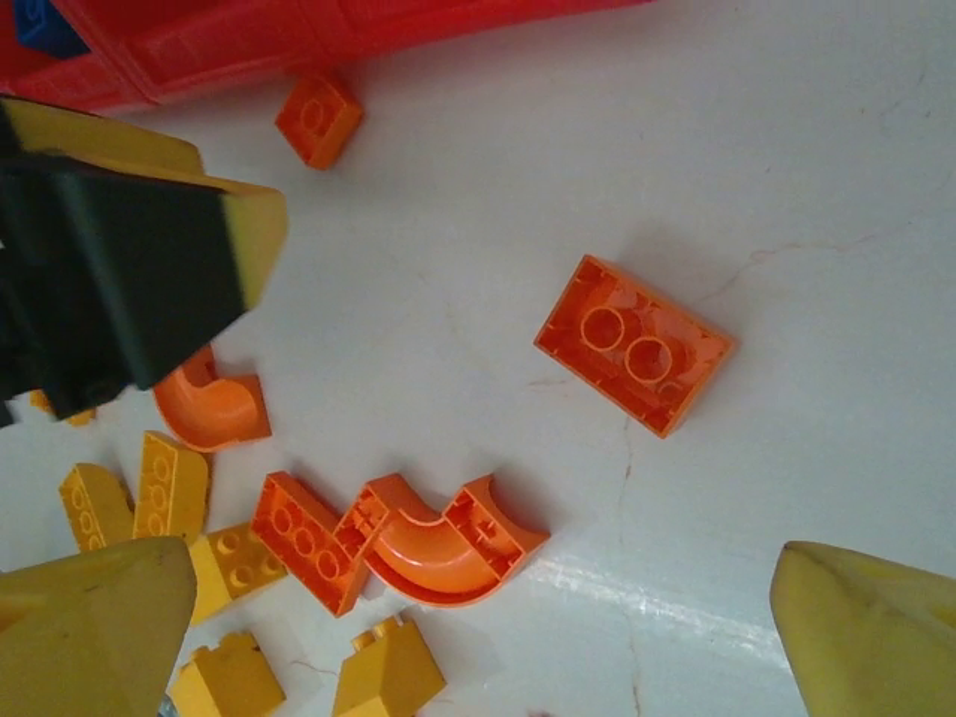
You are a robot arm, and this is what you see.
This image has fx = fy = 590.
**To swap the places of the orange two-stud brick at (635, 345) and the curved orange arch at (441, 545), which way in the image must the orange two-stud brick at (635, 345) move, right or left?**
left

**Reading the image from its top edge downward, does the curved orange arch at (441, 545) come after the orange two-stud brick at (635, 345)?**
yes

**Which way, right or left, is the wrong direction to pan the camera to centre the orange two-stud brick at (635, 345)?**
left

